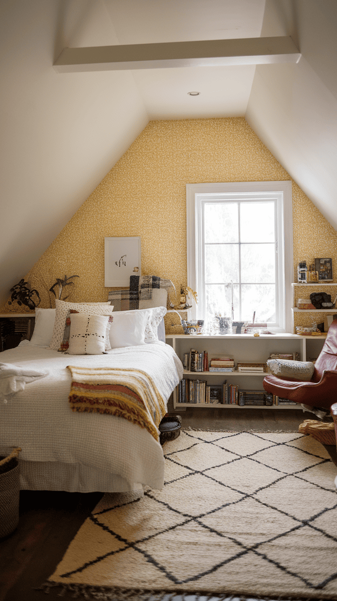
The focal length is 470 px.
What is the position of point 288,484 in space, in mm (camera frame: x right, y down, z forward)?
(716, 1098, 2885)

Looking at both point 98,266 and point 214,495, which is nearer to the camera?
point 214,495

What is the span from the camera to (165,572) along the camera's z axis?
2050mm

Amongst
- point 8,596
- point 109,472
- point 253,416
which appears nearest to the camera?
point 8,596

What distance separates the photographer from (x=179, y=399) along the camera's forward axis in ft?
15.1

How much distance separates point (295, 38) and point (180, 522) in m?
2.73

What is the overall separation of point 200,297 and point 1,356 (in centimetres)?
211

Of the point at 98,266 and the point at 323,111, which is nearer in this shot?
the point at 323,111

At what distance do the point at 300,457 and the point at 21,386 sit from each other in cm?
196

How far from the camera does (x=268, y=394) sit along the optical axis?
14.9 ft

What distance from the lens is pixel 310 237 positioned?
4.71 metres

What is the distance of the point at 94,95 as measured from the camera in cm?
351

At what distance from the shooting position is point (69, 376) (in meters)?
2.79

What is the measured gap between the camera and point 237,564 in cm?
210

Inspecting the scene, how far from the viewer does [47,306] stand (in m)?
5.00

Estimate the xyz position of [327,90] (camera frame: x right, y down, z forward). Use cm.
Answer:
(91, -120, 266)

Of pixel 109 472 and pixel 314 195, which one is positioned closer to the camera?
pixel 109 472

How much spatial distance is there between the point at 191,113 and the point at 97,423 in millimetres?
3417

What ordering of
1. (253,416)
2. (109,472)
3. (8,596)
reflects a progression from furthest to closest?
(253,416) → (109,472) → (8,596)

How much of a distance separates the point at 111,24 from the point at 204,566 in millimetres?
3143

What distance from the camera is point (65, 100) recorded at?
3260 mm

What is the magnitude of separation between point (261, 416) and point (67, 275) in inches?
95.7

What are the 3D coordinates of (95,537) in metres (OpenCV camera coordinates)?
(-0.35, 1.13, 2.31)
